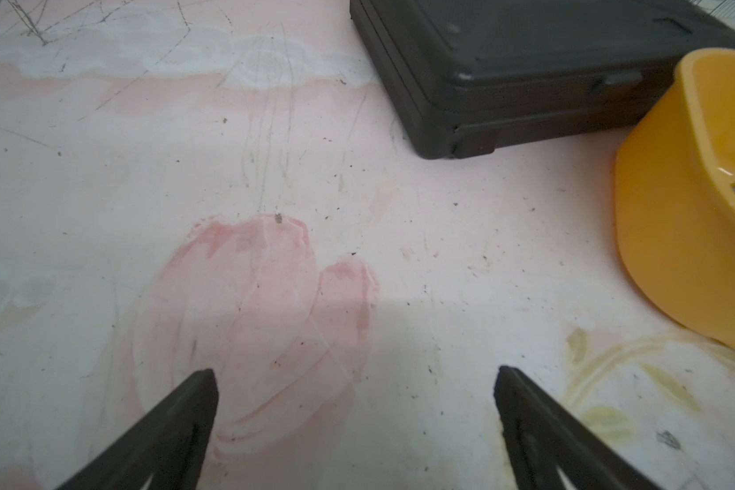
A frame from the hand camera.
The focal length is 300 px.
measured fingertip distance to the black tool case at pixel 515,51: 17.2 centimeters.
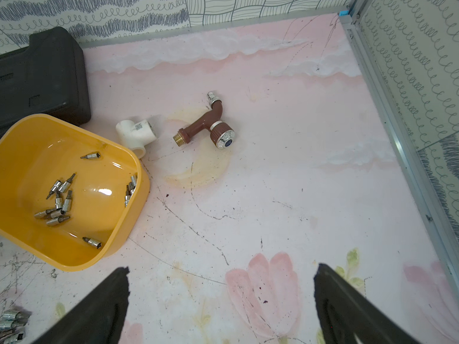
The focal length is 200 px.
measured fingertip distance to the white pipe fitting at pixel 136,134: 29.1 centimeters.
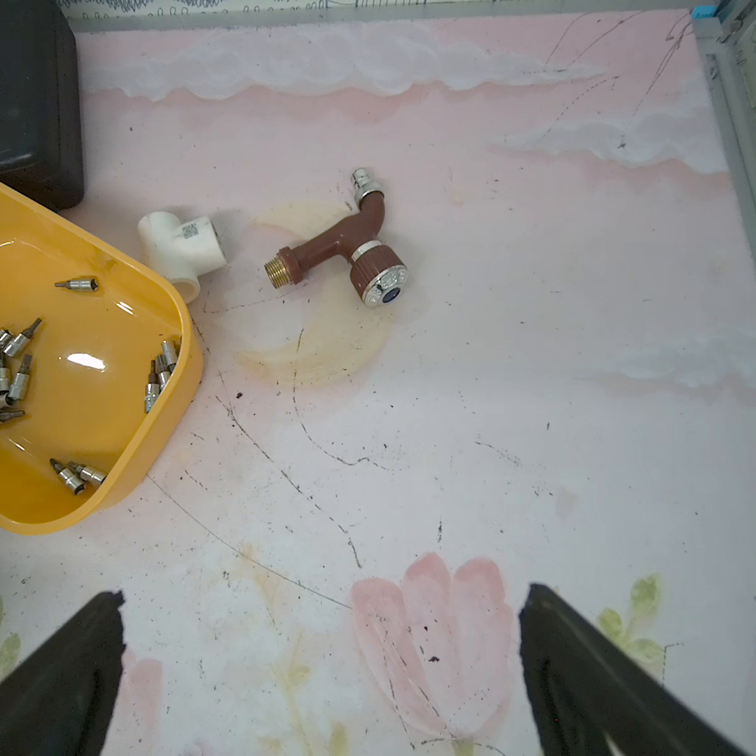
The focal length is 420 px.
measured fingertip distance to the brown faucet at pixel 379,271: 23.4 centimeters.
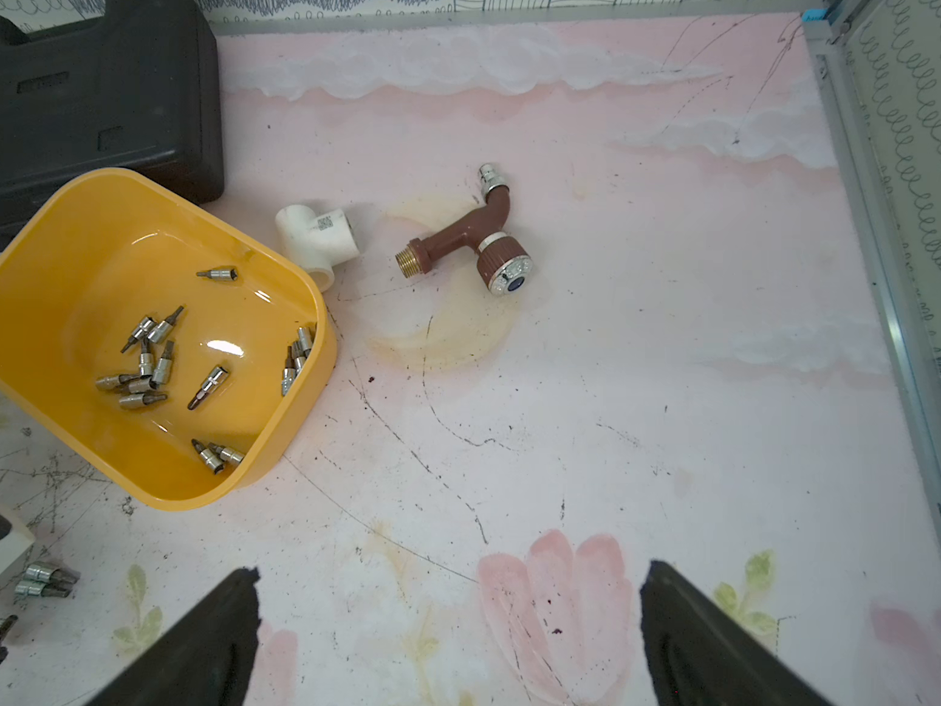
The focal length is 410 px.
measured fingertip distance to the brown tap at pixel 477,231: 26.9 centimeters.
